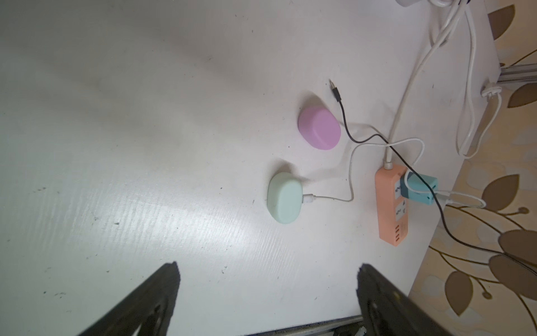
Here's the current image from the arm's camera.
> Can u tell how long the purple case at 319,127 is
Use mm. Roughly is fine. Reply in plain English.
The overall length of the purple case at 319,127 works out to 63 mm.
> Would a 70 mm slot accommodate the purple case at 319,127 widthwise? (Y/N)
Y
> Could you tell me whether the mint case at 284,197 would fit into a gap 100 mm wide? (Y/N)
Y
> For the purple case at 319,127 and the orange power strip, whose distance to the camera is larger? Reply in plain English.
Comparing the orange power strip and the purple case at 319,127, the more distant object is the orange power strip.
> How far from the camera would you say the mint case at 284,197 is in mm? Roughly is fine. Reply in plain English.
Judging by eye, the mint case at 284,197 is 229 mm from the camera.
